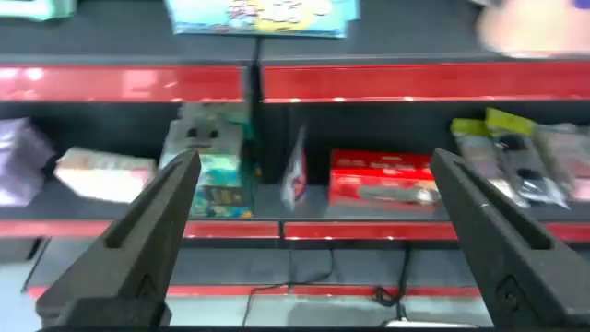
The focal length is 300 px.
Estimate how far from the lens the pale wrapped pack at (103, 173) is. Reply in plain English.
Roughly 25.2 inches.
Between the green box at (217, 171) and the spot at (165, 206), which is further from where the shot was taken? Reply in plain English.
That would be the green box at (217, 171).
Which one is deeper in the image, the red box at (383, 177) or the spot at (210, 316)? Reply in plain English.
The spot at (210, 316) is the more distant one.
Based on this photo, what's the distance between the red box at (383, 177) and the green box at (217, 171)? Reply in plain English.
Somewhere around 12.3 inches.
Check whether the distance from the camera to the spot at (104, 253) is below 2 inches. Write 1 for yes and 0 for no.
0
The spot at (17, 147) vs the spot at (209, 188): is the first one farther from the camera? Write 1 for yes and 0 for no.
1
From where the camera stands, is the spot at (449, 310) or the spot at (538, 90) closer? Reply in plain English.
The spot at (538, 90) is nearer the lens.
